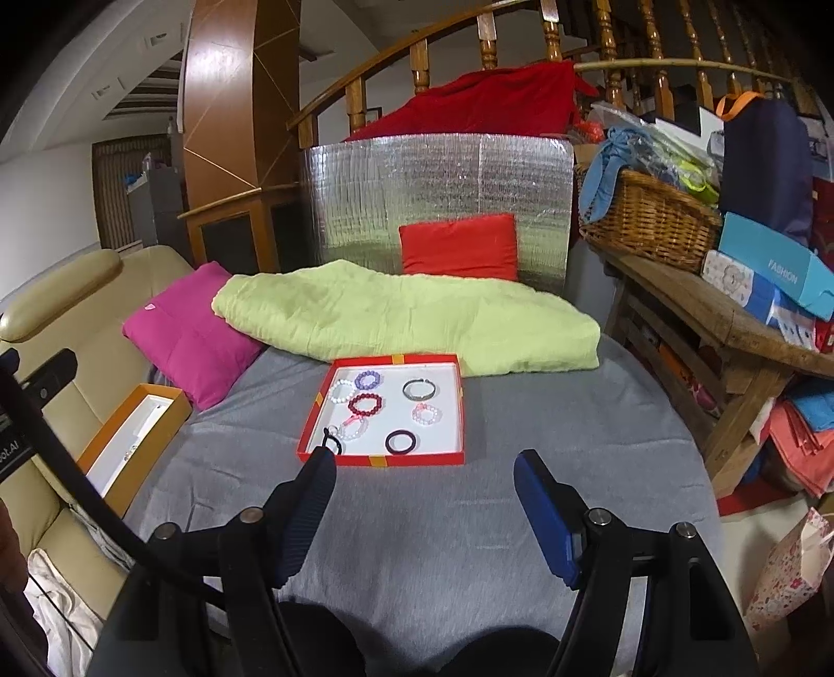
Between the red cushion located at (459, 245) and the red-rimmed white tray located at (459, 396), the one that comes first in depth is the red-rimmed white tray.
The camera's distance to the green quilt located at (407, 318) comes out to 69.0 centimetres.
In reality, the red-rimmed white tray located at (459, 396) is 27.8 centimetres wide.
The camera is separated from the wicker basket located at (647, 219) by 57.0 centimetres.
